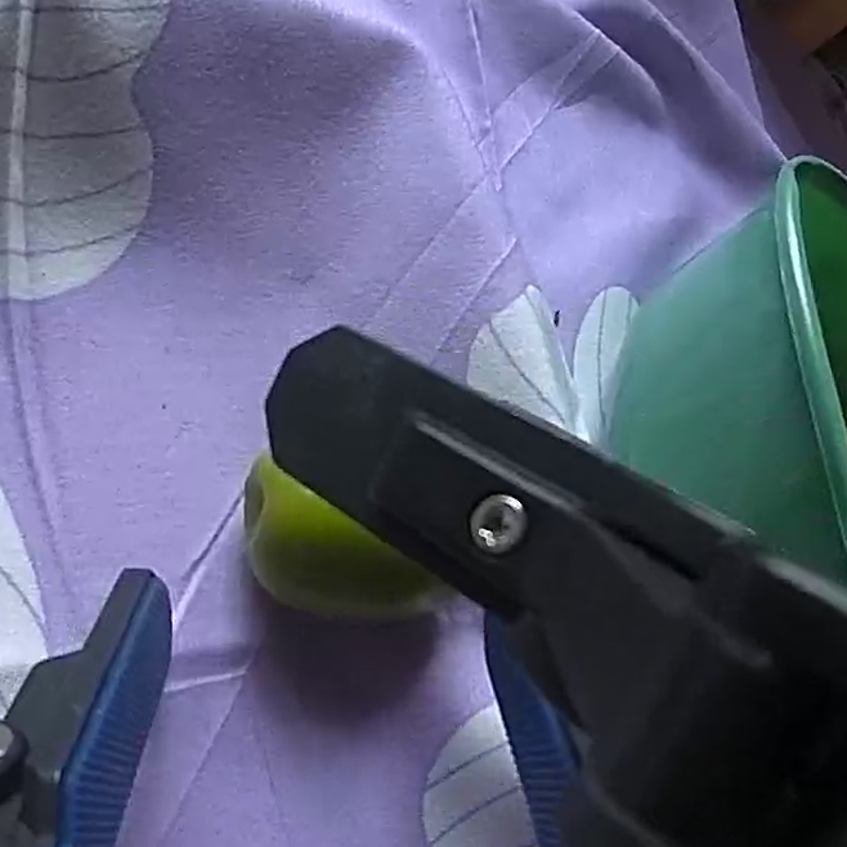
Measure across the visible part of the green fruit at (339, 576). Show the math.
Physical span ~ 3.2 cm
Opposite edges: (244, 506), (396, 618)
Span in pixels = sqrt((396 - 244)**2 + (618 - 506)**2) = 189 px
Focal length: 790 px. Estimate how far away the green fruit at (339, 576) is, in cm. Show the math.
Depth = focal length * physical span / span in pixels = 790 * 3.2 / 189 = 13.4 cm
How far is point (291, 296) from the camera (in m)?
0.16
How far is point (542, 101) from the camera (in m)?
0.25
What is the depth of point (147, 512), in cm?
13.5
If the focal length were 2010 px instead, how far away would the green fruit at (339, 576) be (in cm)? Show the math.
Depth = focal length * physical span / span in pixels = 2010 * 3.2 / 189 = 34.0 cm
